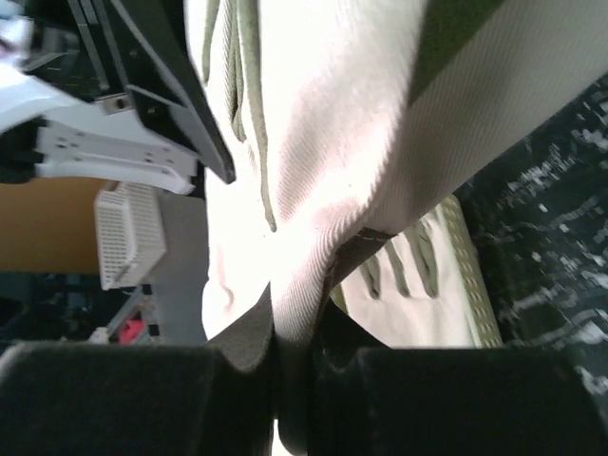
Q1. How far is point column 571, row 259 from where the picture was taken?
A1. Approx. 346 mm

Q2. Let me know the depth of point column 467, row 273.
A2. Approx. 374 mm

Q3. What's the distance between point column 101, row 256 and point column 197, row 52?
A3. Approx. 972 mm

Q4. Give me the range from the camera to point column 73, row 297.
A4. Approx. 2973 mm

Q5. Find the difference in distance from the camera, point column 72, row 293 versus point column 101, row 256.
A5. Approx. 2002 mm

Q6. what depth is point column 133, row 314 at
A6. Approx. 987 mm

